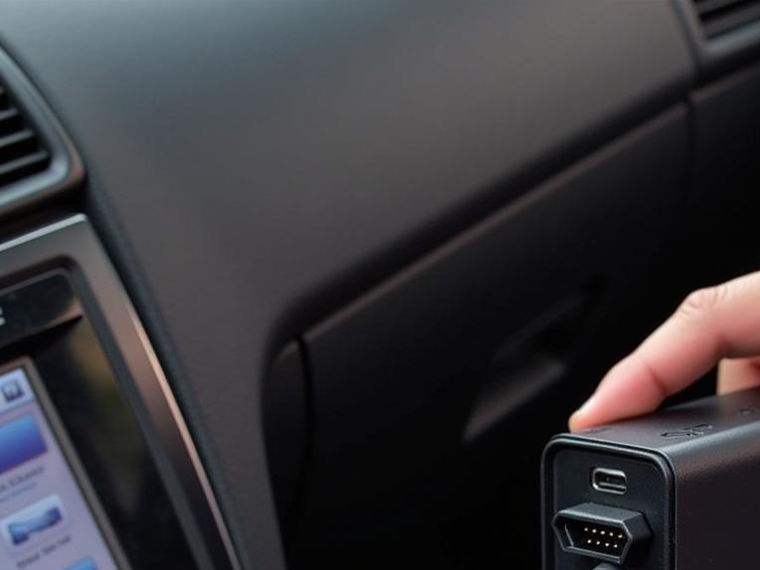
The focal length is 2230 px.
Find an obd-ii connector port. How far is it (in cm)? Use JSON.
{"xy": [602, 532], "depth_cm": 61.9}
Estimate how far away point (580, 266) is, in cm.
92.0
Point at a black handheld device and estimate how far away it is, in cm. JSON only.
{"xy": [731, 492], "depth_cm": 62.6}
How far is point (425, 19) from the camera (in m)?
0.778
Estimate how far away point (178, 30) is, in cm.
70.5
